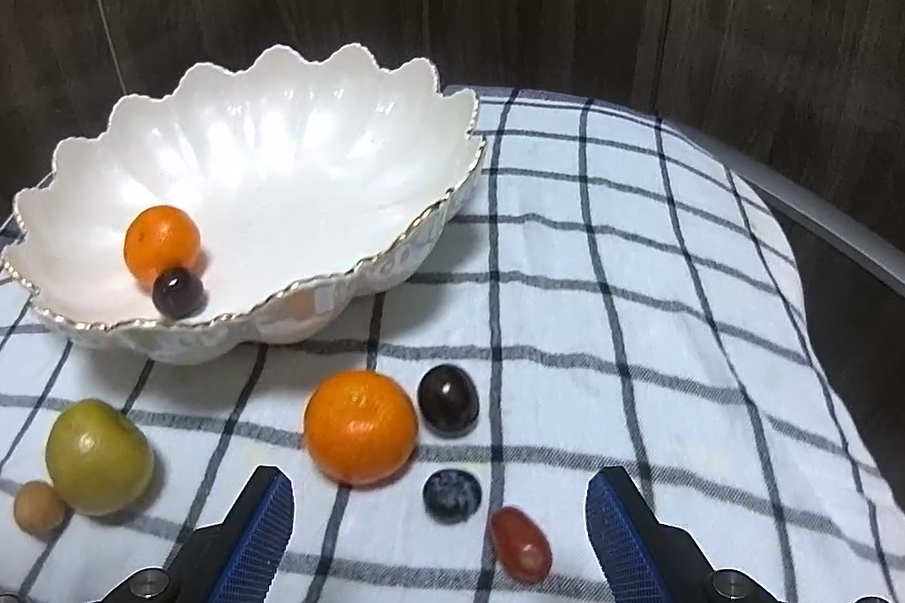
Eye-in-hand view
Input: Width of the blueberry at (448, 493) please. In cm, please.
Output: 2.1 cm.
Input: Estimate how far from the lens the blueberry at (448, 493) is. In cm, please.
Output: 19.2 cm.
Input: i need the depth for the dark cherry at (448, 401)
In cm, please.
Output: 21.4 cm.
